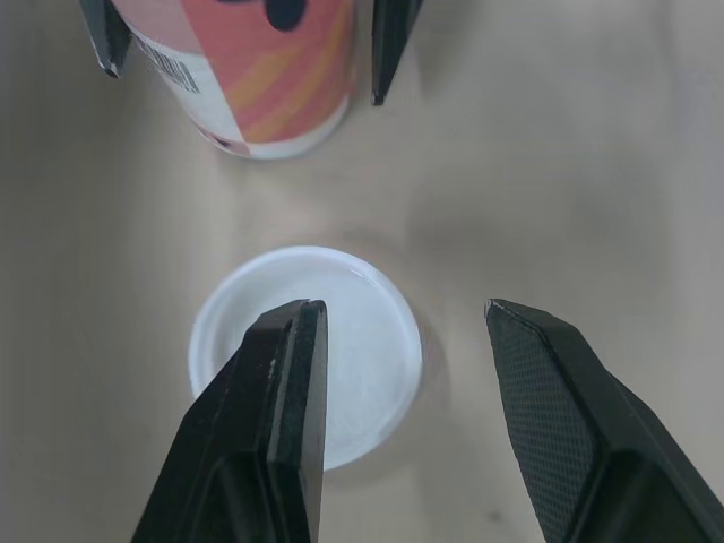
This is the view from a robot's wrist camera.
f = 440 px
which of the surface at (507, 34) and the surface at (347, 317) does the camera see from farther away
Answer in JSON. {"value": "surface at (507, 34)"}
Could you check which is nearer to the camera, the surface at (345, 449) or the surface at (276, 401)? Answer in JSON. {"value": "surface at (276, 401)"}
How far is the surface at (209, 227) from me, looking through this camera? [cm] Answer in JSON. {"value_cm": 13.9}
